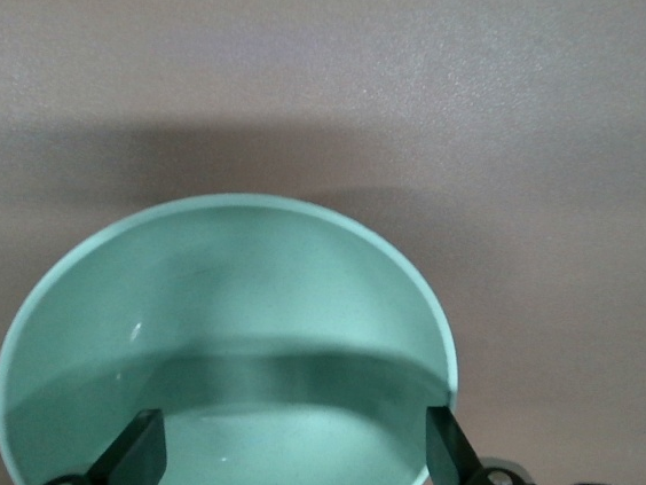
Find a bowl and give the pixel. (233, 320)
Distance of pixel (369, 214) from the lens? 16.5 cm
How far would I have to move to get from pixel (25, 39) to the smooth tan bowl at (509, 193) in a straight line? There isn't a smooth tan bowl in this view.
